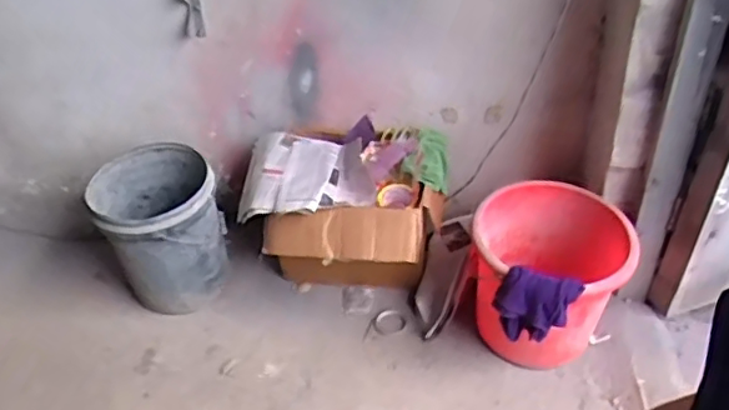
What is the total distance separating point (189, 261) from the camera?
185.6cm

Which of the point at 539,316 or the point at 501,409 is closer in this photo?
the point at 539,316

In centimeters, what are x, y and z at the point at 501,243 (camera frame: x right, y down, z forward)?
(38.2, 10.6, 195.5)

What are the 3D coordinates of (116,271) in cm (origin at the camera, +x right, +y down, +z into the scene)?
(-77.7, 20.9, 219.2)

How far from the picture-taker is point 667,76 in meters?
1.652

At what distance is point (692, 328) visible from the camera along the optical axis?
6.426ft

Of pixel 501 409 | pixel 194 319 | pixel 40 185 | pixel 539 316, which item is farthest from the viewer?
pixel 40 185

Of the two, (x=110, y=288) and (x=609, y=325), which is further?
(x=110, y=288)

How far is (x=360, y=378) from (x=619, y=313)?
74.0 cm

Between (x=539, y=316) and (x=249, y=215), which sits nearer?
(x=539, y=316)

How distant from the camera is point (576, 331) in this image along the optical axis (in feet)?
5.644

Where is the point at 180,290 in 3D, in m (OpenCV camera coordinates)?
(-0.523, 0.243, 1.987)

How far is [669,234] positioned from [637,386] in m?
0.402

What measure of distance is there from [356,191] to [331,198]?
0.070 meters

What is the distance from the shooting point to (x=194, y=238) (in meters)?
1.764

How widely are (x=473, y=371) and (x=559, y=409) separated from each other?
231 mm

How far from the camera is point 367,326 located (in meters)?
1.926

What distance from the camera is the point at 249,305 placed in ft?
6.630

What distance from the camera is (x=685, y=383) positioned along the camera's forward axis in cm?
184.4

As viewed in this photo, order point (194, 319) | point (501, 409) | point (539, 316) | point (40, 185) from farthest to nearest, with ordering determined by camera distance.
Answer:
point (40, 185) → point (194, 319) → point (501, 409) → point (539, 316)

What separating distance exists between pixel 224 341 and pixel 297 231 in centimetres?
40.4

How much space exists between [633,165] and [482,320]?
21.81 inches

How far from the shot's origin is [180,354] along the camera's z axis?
6.216 ft
